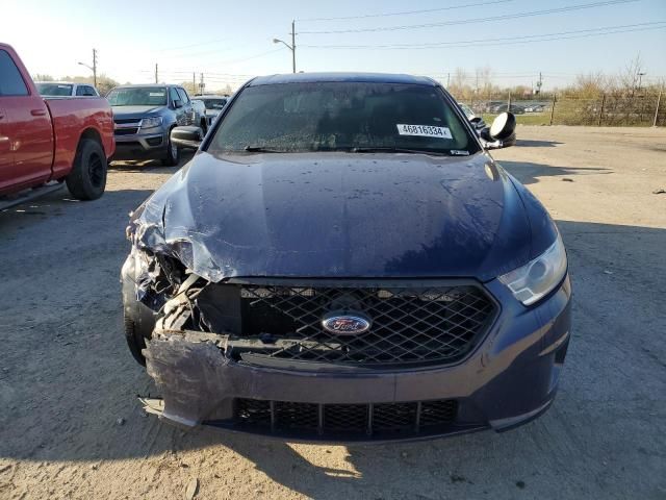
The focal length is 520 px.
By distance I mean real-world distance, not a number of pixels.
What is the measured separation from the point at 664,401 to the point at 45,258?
16.3 feet

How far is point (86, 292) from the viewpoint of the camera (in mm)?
4023

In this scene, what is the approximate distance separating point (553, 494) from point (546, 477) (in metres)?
0.09

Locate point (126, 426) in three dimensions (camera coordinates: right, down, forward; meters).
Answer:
(-0.97, 0.83, 2.45)

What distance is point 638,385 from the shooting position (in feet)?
9.30

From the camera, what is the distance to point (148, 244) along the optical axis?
2.12 metres

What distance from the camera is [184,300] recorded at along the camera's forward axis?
1965mm

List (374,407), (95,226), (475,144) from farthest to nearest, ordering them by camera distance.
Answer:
(95,226), (475,144), (374,407)

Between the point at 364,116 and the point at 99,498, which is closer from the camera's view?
the point at 99,498

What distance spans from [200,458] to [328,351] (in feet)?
2.94

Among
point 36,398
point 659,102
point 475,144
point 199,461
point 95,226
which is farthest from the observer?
point 659,102

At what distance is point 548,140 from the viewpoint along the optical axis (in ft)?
66.9

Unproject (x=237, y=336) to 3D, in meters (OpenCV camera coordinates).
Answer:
(-0.34, 0.31, 1.88)

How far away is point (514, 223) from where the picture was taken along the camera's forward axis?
2143 mm

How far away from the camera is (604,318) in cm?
367

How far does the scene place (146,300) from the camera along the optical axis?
84.4 inches

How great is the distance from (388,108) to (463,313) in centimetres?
195

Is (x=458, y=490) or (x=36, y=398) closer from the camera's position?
(x=458, y=490)

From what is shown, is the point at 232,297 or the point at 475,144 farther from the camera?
the point at 475,144

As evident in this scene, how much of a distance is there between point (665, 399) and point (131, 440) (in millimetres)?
2666

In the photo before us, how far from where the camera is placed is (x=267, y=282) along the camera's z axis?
71.9 inches

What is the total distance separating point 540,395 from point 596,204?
21.5 feet

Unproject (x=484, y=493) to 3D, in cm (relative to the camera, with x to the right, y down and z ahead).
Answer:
(60, 97, 207)
